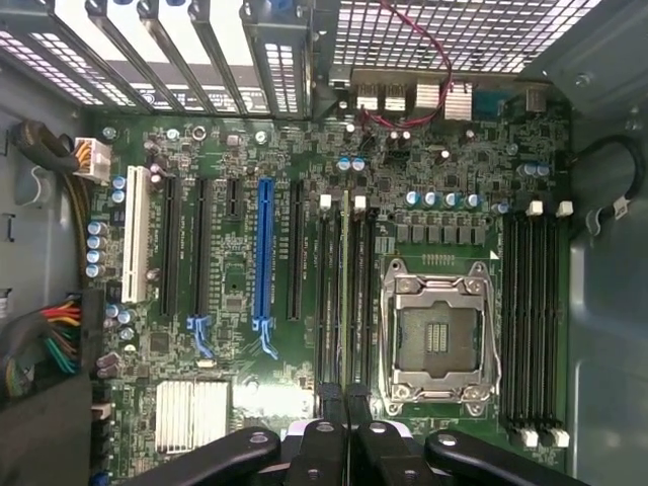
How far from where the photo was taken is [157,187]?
10.20 inches

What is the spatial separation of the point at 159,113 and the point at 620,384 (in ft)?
1.076

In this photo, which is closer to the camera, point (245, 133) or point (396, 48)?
point (396, 48)

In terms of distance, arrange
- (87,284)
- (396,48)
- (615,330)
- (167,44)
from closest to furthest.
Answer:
(167,44) < (396,48) < (615,330) < (87,284)

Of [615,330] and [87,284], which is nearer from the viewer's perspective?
[615,330]

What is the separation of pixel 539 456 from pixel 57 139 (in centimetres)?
36.3

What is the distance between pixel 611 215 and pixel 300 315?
200mm

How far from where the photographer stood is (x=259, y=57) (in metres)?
0.184

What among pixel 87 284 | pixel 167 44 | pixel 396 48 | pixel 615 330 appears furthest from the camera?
pixel 87 284

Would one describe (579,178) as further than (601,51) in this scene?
Yes

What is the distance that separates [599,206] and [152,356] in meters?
0.301

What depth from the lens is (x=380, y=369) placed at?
0.262 meters

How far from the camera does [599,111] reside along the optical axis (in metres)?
0.218

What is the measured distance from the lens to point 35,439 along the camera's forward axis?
18.8 centimetres

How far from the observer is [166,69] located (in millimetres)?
202

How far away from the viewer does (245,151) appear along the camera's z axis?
266mm

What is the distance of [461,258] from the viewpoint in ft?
0.878

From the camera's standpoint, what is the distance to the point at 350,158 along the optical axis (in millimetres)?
268

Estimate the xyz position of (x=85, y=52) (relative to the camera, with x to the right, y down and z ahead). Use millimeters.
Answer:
(-112, -92, 186)

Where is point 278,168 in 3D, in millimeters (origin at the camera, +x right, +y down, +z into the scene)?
(-29, -53, 266)

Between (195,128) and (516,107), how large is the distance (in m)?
0.213

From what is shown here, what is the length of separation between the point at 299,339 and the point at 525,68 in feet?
0.703

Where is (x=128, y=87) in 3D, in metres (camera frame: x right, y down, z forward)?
(-0.111, -0.091, 0.226)
